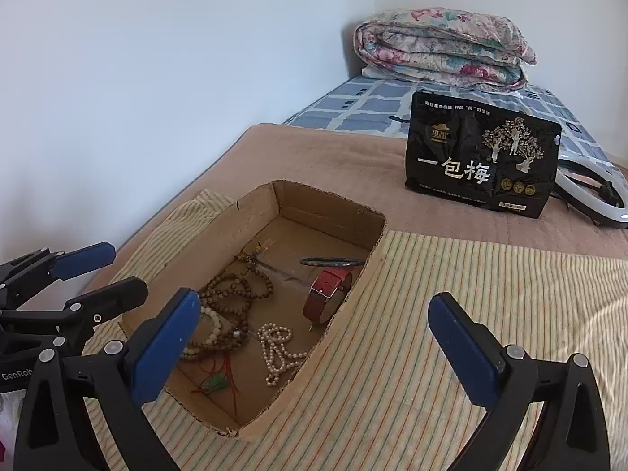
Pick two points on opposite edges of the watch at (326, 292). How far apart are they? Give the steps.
Real span: about 5.7 cm
Opposite edges: (310, 321), (342, 266)
Span in pixels = sqrt((342 - 310)^2 + (321 - 266)^2) = 64 px
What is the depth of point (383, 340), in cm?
23.7
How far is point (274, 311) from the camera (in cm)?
27.4
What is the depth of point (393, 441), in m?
0.159
